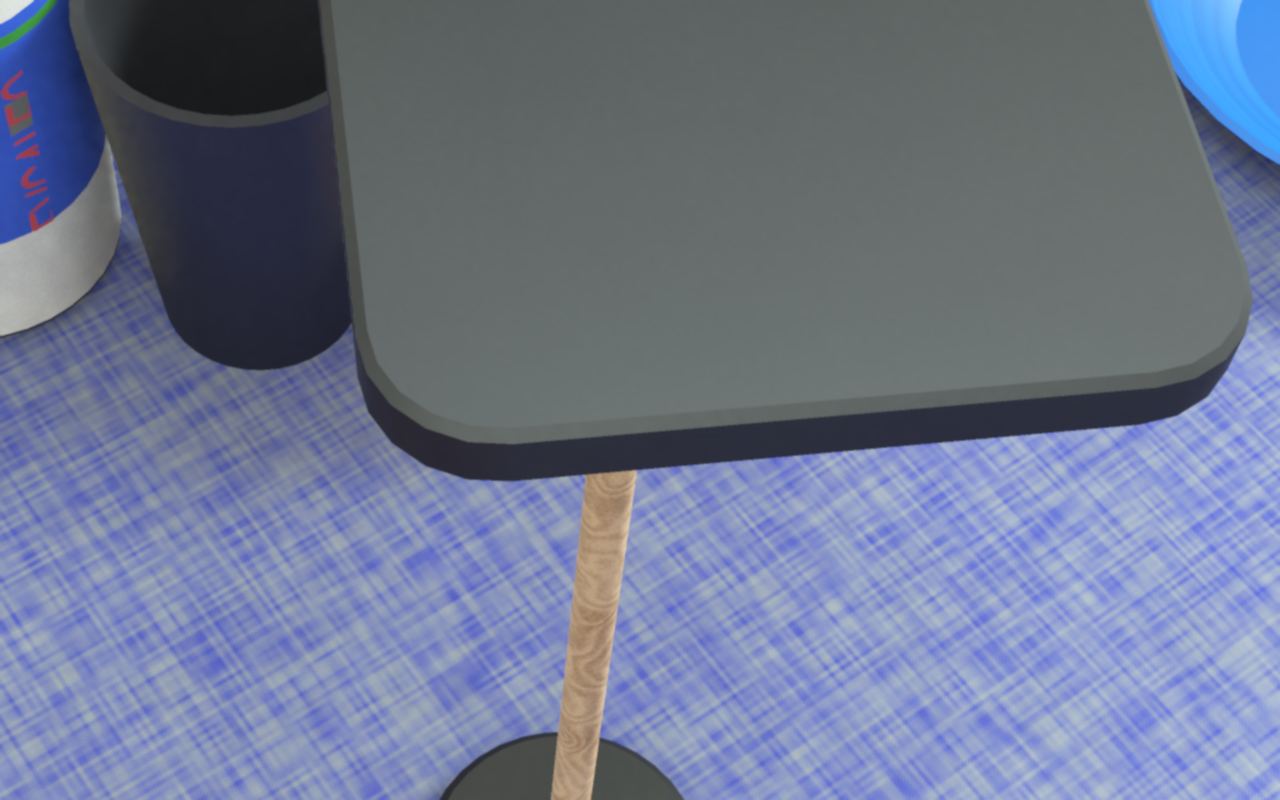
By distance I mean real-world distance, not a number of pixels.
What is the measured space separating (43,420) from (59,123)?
0.072m

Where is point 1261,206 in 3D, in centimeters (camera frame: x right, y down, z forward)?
(15.8, -4.9, 59.3)

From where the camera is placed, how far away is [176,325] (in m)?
0.541

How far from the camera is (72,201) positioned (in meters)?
0.518

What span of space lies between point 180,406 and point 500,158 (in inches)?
13.18

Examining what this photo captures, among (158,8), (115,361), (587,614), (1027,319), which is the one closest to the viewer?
(1027,319)

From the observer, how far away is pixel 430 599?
1.678ft

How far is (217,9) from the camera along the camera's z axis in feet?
1.680

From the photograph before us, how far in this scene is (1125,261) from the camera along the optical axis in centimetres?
21.3

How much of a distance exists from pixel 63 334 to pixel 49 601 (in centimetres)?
7.1

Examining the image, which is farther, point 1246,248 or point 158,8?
point 1246,248

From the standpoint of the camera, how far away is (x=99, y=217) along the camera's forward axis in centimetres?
53.5

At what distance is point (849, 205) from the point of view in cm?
21.4

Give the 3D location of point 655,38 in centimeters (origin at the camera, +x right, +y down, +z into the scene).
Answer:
(0.1, -3.5, 22.3)

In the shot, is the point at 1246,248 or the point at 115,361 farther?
the point at 1246,248

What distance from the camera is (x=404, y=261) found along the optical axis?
8.12 inches

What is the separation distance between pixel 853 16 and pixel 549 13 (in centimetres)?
3.0
